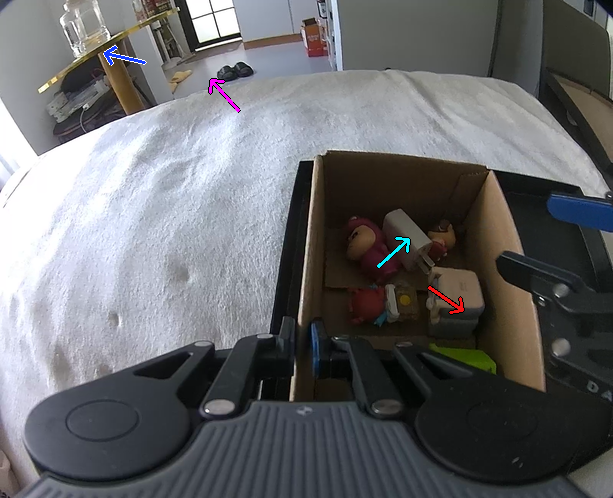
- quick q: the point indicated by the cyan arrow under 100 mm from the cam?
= nope
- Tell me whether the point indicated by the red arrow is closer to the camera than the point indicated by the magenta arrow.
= yep
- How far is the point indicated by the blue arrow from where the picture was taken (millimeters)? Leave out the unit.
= 547
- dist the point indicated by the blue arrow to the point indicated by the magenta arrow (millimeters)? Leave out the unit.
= 1251
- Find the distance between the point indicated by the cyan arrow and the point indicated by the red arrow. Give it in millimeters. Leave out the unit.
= 71
